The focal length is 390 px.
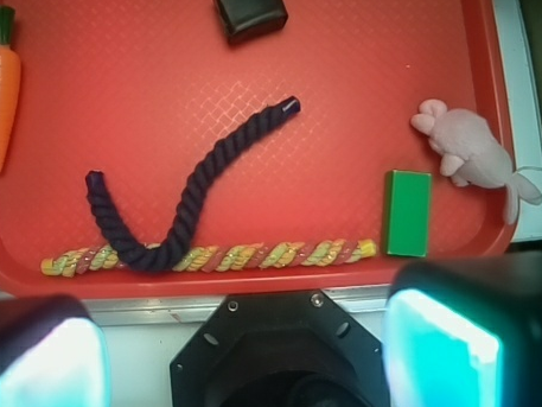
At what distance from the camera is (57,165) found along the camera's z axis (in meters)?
0.28

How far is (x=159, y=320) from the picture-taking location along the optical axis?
29.3 cm

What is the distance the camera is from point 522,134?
1.056 feet

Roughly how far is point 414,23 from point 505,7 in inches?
3.59

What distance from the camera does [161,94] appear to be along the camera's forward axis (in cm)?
29.3

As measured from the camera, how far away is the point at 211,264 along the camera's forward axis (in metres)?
0.28

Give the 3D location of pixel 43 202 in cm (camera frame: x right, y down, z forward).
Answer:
(-17.3, 0.0, 28.4)

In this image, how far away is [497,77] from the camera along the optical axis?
0.29m

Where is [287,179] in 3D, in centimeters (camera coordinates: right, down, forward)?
(1.3, -1.8, 29.6)

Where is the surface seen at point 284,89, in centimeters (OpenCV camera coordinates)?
(1.0, -8.8, 29.8)

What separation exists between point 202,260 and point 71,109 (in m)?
0.15

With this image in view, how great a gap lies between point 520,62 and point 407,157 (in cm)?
13.7

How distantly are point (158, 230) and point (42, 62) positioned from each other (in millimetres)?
162

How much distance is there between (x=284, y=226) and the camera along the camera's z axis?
0.966 feet

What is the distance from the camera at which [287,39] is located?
29.9 cm

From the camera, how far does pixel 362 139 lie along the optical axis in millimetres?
301

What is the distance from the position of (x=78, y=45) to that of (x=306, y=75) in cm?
18.0

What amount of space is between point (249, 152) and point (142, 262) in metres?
0.11
